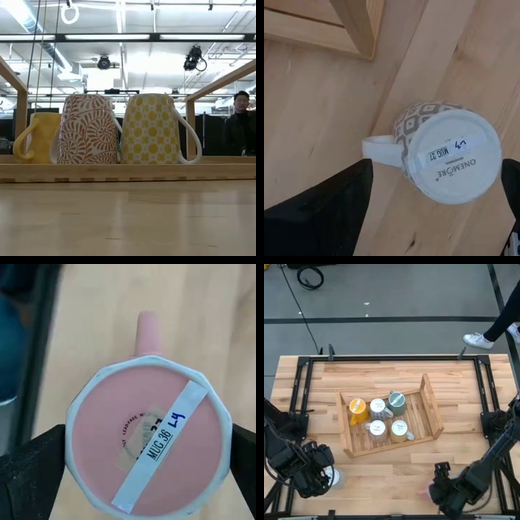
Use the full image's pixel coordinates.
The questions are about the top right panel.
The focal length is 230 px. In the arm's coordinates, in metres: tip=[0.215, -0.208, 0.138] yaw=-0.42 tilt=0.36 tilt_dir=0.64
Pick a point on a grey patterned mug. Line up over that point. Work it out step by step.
Grey patterned mug: pixel (449, 153)
Where the gripper would land: (423, 157)
Error right in the picture: about 0.018 m
Error up in the picture: about 0.001 m
Picture right, in the arm's axes = (cos(yaw), sin(yaw)) = (cos(-0.42), sin(-0.42)) = (0.913, -0.408)
Picture up, in the arm's axes = (-sin(yaw), cos(yaw)) = (0.408, 0.913)
Move = error right * picture right + error up * picture up = 0.018 * (0.913, -0.408) + 0.001 * (0.408, 0.913) = (0.017, -0.006) m
Goal = tip + move = (0.215, -0.208) + (0.017, -0.006) = (0.232, -0.214) m
Distance to move = sqrt(0.017^2 + (-0.006)^2) = 0.018 m
Lined up before moving (within 0.02 m)? 0.018 < 0.02, so yes
